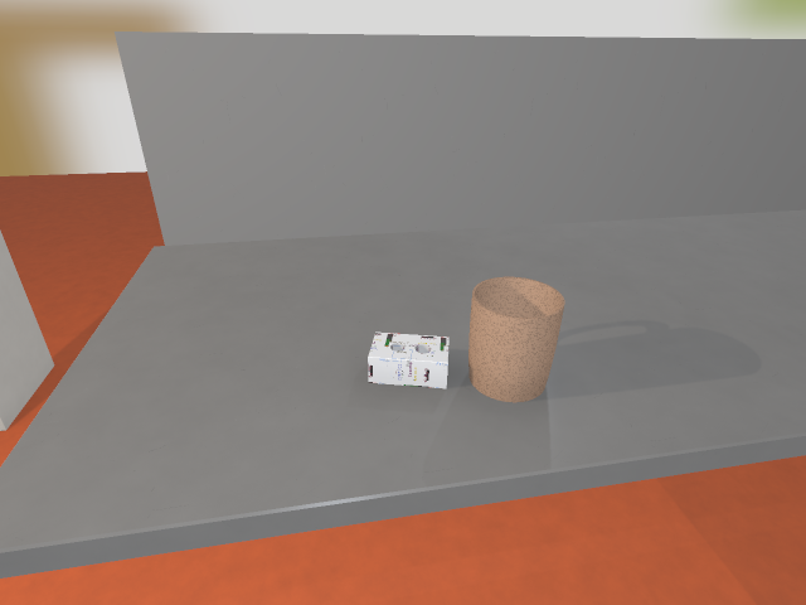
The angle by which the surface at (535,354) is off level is 88 deg.
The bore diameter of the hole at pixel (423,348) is 1.6 centimetres.
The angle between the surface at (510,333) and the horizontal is 90 deg.
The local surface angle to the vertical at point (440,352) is 90 deg.
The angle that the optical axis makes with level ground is 28 deg.
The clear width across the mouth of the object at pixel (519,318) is 8.1 centimetres.
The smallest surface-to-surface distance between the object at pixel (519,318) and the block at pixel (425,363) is 2.0 centimetres.
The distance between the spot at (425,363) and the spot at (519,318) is 10.7 centimetres.
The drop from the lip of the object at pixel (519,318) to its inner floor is 9.2 centimetres.
